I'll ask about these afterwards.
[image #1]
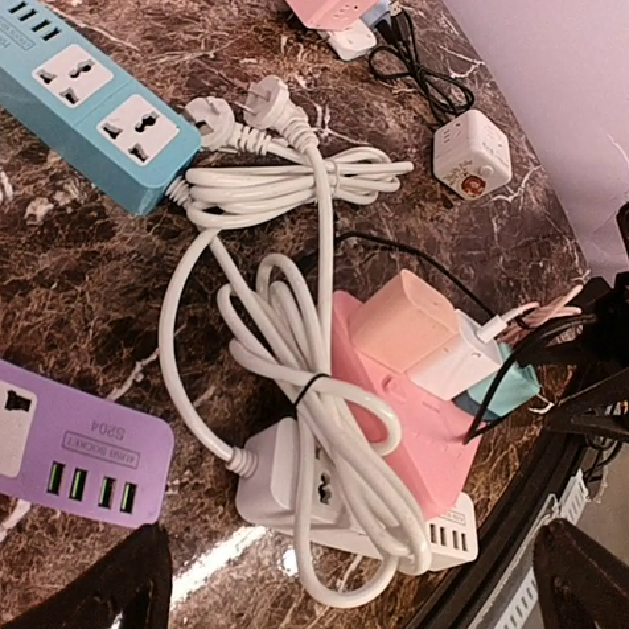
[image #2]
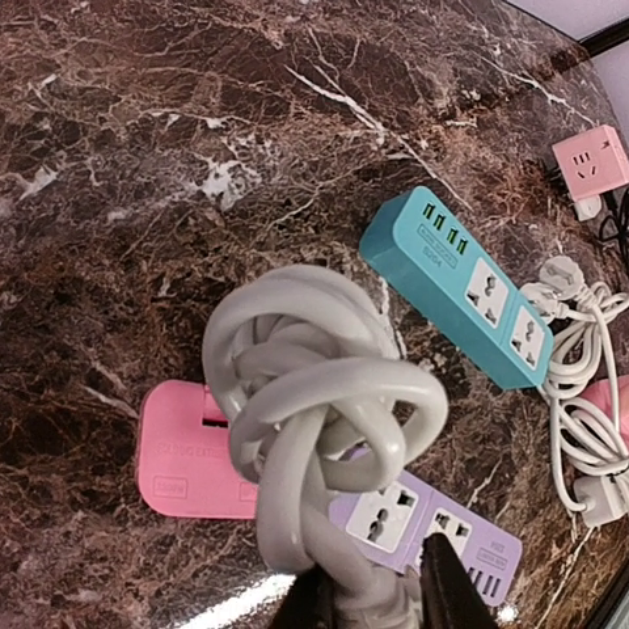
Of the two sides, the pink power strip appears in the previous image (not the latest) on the right.
